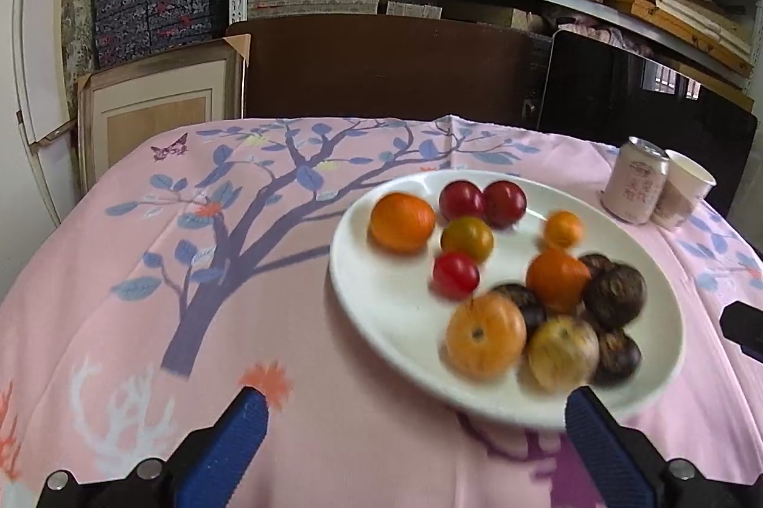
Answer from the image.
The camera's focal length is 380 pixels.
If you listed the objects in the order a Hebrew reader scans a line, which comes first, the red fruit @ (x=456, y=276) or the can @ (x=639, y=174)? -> the can
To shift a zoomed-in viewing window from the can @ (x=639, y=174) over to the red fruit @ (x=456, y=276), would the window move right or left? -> left
